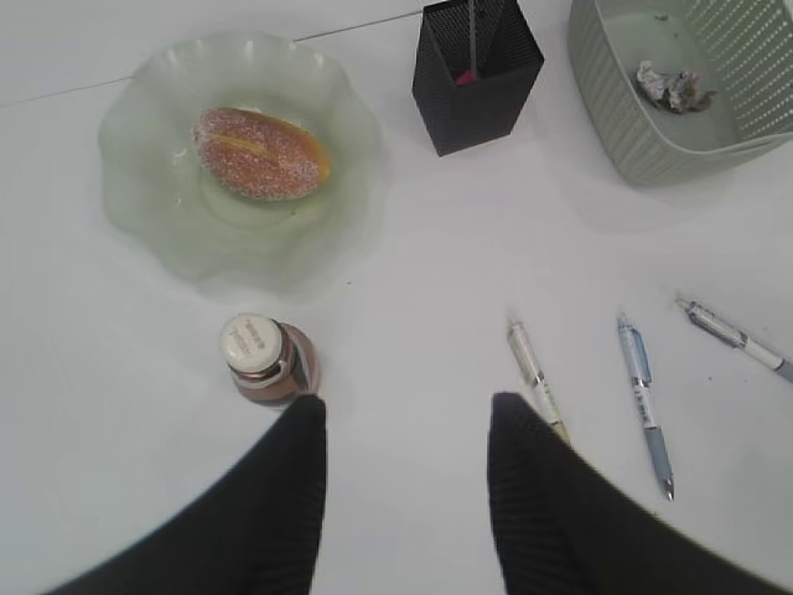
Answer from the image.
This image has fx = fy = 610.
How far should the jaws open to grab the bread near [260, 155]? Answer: 6.4 centimetres.
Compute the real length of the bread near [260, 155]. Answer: 11.1 centimetres.
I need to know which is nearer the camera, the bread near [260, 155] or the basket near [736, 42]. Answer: The bread.
